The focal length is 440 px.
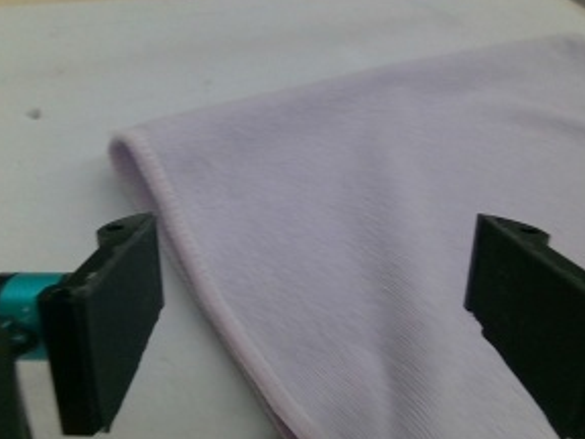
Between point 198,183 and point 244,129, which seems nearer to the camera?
point 198,183

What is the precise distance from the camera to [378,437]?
13.5 centimetres

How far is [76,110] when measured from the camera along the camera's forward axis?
0.191 metres

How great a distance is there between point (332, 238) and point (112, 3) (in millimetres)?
197

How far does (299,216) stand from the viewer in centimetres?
18.4

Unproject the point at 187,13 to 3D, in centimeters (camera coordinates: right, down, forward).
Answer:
(-6.4, -12.7, 26.7)

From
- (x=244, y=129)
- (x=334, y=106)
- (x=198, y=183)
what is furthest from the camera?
(x=334, y=106)

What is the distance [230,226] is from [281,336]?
4.8 cm

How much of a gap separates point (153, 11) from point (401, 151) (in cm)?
16.8

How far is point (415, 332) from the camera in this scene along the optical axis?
16.2 cm

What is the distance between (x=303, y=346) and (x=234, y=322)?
2.4cm

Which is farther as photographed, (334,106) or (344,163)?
(334,106)

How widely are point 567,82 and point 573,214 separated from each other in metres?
0.159

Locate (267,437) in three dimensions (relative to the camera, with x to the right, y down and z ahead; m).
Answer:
(-0.007, 0.063, 0.126)

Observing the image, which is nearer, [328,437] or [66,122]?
[328,437]

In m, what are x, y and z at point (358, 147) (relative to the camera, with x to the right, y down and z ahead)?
(0.033, -0.036, 0.224)

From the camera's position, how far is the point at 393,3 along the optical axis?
355 mm

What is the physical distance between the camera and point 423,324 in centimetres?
16.6

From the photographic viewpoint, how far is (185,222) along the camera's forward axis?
6.41 inches

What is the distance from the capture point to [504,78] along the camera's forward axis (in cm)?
31.6

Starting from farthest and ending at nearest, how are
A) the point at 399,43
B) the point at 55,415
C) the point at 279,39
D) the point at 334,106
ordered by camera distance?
the point at 399,43 → the point at 279,39 → the point at 334,106 → the point at 55,415

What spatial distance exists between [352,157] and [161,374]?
5.32 inches

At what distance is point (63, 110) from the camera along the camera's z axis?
18.9cm
